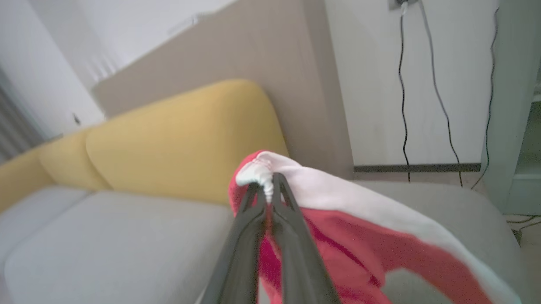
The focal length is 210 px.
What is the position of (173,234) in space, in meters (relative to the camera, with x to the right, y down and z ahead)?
(-0.310, 0.266, 0.665)

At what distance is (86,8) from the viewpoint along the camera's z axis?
1.339 meters

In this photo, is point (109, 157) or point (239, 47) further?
point (109, 157)

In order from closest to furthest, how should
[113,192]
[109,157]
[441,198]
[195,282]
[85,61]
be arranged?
[441,198], [195,282], [109,157], [113,192], [85,61]

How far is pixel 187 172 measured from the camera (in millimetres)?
747

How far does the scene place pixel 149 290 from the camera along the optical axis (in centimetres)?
49.6

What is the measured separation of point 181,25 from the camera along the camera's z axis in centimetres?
111.7

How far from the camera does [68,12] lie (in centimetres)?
135.5

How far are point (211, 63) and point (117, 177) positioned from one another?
77.9cm

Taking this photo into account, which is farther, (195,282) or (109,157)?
(109,157)

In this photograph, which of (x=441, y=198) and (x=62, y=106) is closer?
(x=441, y=198)

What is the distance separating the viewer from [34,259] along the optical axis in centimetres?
81.8

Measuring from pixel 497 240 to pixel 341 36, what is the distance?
0.854 meters

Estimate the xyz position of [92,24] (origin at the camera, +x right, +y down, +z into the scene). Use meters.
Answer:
(-1.199, -0.861, 1.396)

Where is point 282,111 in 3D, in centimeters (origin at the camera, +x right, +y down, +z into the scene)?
(4.7, -15.7, 83.2)

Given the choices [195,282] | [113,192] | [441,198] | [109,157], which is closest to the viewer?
[441,198]

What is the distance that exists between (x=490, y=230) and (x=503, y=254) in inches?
2.22

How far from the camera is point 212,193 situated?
73.9 cm

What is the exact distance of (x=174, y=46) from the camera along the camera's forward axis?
900mm

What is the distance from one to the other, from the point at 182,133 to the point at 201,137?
90mm

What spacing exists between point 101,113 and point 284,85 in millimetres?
1367

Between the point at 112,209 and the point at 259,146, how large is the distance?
2.739ft

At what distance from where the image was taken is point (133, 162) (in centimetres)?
91.2
